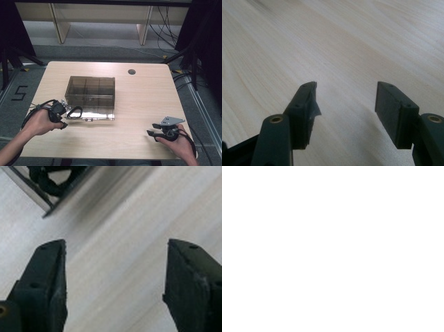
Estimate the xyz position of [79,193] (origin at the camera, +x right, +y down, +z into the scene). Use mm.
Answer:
(-20, -34, 175)

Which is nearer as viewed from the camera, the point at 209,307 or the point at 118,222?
the point at 209,307

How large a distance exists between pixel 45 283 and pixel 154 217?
114mm

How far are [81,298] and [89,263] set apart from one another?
0.022 m

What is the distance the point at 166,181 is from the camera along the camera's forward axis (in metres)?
0.175

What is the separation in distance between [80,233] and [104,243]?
0.016 m

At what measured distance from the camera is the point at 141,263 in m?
0.179

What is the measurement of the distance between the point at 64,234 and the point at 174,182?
74 mm

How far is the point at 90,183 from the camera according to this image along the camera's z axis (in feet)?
0.575

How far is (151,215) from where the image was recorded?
0.177 metres

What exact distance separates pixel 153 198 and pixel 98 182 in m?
0.034

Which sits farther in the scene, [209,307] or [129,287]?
[129,287]

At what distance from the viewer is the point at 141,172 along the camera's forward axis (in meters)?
0.175

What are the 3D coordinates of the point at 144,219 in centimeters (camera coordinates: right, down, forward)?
(2.0, -1.8, 17.7)

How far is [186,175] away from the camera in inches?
6.90

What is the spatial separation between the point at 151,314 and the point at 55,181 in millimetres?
101

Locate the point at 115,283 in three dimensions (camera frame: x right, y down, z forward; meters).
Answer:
(0.002, 0.021, 0.180)

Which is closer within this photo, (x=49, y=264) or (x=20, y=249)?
(x=49, y=264)

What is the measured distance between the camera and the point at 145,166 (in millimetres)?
175

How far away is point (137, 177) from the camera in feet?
0.575

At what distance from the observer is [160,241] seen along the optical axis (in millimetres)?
178
